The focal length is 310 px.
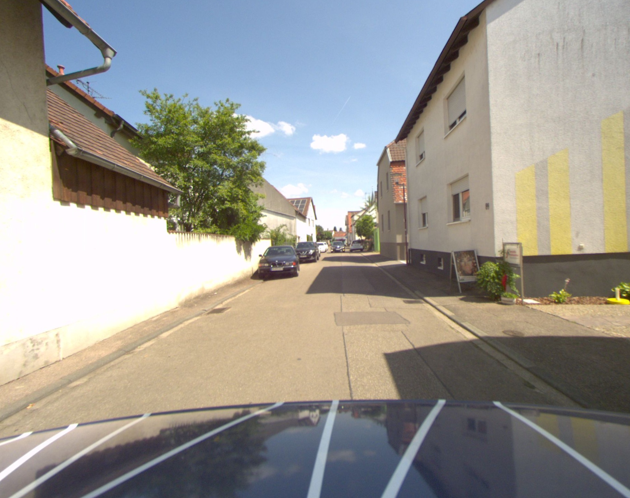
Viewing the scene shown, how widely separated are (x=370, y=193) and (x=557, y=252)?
37730 millimetres

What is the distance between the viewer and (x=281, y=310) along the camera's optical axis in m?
7.83

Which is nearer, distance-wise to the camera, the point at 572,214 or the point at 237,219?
the point at 572,214

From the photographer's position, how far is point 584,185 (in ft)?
22.3

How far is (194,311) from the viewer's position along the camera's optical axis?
8.52m

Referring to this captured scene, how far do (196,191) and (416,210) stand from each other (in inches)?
397

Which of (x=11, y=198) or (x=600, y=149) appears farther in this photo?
(x=600, y=149)

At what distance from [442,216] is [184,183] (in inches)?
374

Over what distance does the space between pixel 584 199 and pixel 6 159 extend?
34.1 feet

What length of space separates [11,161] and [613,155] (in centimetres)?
1091

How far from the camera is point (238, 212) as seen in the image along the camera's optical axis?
1284 centimetres

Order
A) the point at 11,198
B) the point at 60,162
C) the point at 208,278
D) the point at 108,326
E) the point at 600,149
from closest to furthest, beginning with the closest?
the point at 11,198 → the point at 60,162 → the point at 108,326 → the point at 600,149 → the point at 208,278

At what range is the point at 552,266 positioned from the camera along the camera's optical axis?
7046 millimetres

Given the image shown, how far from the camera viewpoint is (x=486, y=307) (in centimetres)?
762

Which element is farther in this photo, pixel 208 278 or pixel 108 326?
pixel 208 278

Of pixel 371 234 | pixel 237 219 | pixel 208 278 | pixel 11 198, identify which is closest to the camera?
pixel 11 198

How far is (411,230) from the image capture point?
16363 mm

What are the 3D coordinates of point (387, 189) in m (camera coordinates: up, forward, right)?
(4.54, 23.66, 5.68)

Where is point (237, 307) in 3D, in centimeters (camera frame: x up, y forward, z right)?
(-160, 881, -209)

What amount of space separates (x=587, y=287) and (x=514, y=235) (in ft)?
6.59

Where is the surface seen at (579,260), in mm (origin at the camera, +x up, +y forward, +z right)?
(-264, 6903, 6176)

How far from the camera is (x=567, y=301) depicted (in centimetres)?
698

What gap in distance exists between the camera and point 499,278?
6766 millimetres
